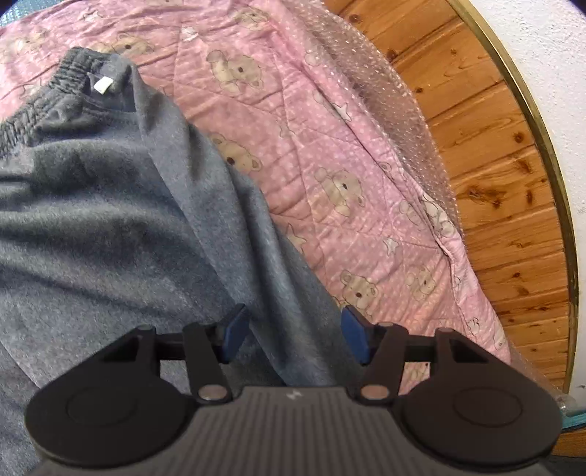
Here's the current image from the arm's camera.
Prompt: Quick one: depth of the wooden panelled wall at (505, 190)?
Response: 11.8 in.

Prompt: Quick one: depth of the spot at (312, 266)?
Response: 9.8 in.

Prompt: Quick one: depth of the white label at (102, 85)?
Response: 5.6 in.

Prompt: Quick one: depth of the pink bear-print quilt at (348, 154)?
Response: 12.3 in.

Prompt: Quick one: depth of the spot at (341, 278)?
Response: 10.5 in.

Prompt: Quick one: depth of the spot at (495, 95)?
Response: 9.0 in.

